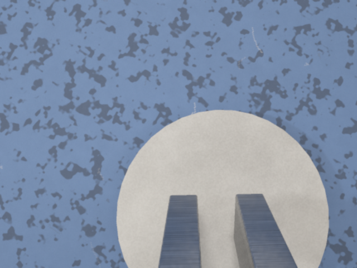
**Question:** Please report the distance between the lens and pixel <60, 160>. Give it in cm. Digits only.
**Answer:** 14.7

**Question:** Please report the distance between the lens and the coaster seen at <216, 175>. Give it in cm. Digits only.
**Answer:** 14.1

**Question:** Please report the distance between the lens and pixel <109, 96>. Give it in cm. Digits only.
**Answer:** 15.1

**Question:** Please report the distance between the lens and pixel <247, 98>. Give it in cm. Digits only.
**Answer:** 14.9

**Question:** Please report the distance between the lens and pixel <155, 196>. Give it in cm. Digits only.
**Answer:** 14.1

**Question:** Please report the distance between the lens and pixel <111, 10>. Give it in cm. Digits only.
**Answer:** 15.6

